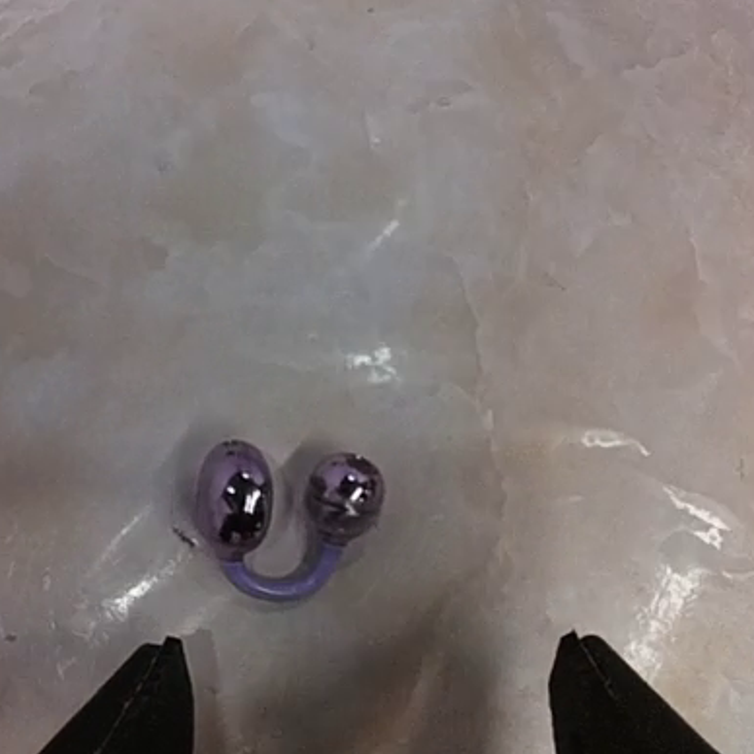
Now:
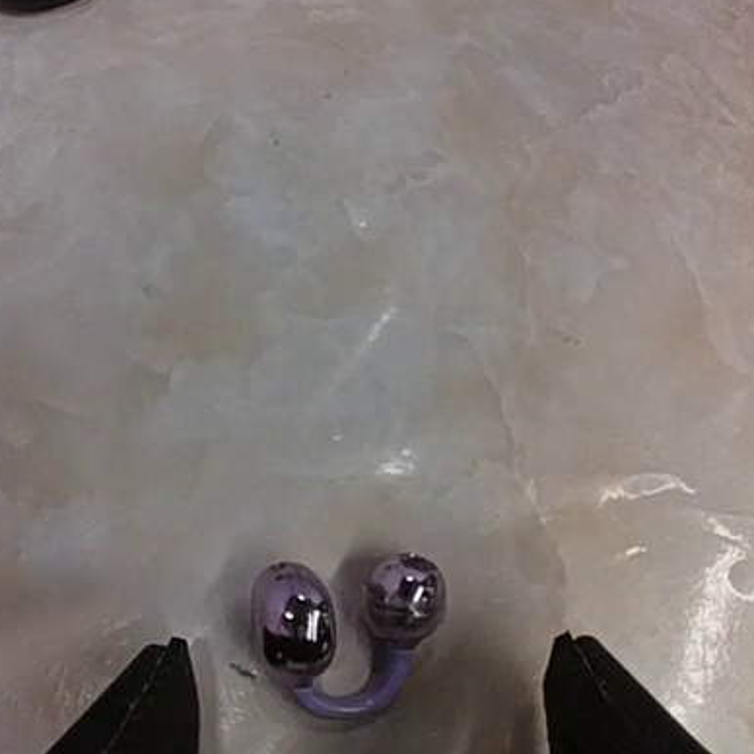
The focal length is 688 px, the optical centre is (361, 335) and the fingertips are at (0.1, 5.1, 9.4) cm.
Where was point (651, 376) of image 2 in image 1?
[630, 336]
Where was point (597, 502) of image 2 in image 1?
[549, 445]
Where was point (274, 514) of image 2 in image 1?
[240, 395]
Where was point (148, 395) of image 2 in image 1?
[144, 267]
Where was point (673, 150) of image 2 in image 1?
[702, 124]
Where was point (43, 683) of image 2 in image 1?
[1, 519]
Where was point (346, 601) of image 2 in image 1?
[290, 488]
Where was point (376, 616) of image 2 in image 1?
[313, 508]
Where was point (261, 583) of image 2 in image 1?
[212, 457]
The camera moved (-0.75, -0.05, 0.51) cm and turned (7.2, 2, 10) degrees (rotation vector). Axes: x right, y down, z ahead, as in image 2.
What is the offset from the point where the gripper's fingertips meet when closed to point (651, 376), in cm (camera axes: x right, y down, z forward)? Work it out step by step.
Same point in image 1: (630, 336)
Lens distortion: too large to triangulate
Depth by eye ≈ 13.2 cm
Right of the camera ≈ 5.9 cm
Down from the camera ≈ 0.8 cm
Offset = (right, down, depth) − fingertips = (5.9, 0.8, 13.2) − (0.1, 5.1, 9.4) = (5.8, -4.3, 3.8) cm
Would the fingertips close on that exact spot? no
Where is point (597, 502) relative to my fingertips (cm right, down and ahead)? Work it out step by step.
Same point in image 1: (549, 445)
Lens distortion: too large to triangulate
Depth by eye ≈ 11.8 cm
Right of the camera ≈ 4.3 cm
Down from the camera ≈ 3.0 cm
Offset = (right, down, depth) − fingertips = (4.3, 3.0, 11.8) − (0.1, 5.1, 9.4) = (4.2, -2.1, 2.4) cm
Would the fingertips close on that exact spot? no
